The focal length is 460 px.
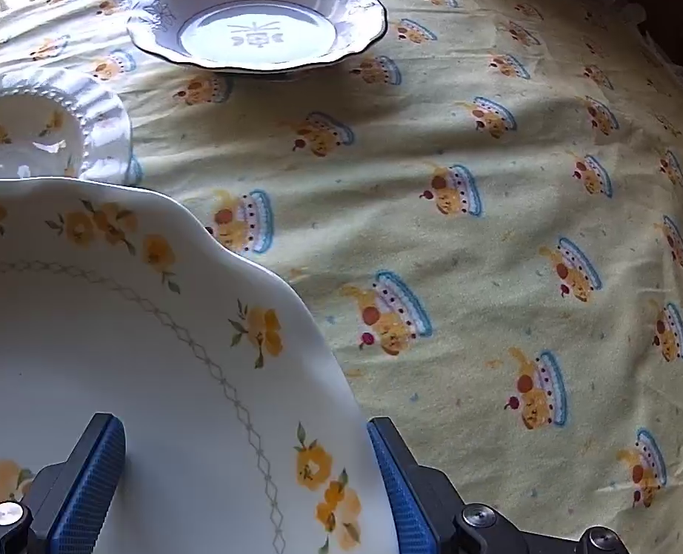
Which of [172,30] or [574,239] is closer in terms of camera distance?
[574,239]

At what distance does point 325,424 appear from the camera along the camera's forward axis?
0.319ft

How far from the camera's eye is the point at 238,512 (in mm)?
103

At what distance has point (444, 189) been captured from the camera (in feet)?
0.794

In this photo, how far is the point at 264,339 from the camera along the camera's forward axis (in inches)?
4.18

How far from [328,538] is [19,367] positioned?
10.4cm

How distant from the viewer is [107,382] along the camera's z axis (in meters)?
0.115

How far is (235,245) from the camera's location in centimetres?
20.7

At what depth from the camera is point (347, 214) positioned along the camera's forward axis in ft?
0.735

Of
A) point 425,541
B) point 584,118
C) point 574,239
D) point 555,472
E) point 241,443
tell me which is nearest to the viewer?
point 425,541

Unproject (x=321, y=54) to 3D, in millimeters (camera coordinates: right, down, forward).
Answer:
(-7, -150, 282)

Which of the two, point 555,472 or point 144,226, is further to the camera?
point 555,472

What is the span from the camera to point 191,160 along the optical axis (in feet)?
0.751

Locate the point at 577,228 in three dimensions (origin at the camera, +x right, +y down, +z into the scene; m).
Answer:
(0.143, -0.030, 0.247)

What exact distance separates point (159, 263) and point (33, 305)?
0.153 feet

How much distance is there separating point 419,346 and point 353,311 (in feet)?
0.107

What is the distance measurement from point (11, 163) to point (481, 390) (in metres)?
0.275

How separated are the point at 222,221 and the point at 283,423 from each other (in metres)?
0.132

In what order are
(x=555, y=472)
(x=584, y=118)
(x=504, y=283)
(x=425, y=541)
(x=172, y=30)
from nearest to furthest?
(x=425, y=541), (x=555, y=472), (x=504, y=283), (x=172, y=30), (x=584, y=118)

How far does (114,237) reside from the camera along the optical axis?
0.115 m

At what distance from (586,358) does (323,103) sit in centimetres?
20.5

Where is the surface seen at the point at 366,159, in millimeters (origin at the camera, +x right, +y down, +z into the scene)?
(15, -64, 244)

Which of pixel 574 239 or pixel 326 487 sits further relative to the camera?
pixel 574 239
